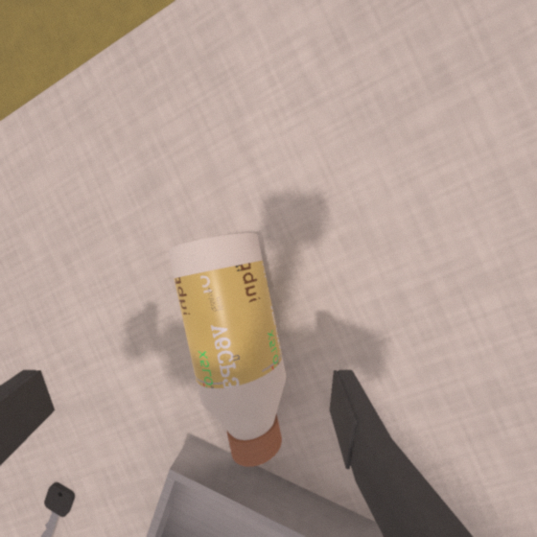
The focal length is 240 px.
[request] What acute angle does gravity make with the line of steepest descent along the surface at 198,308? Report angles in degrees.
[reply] About 77°.
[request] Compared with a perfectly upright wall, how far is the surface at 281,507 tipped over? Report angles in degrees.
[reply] About 0°.
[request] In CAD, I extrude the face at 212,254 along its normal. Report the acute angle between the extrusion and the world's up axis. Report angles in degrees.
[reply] About 15°.
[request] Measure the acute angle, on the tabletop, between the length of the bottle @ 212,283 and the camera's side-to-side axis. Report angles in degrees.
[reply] About 78°.
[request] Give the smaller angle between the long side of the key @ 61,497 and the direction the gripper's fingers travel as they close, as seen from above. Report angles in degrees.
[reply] About 67°.
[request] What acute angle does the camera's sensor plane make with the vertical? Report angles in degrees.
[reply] About 81°.
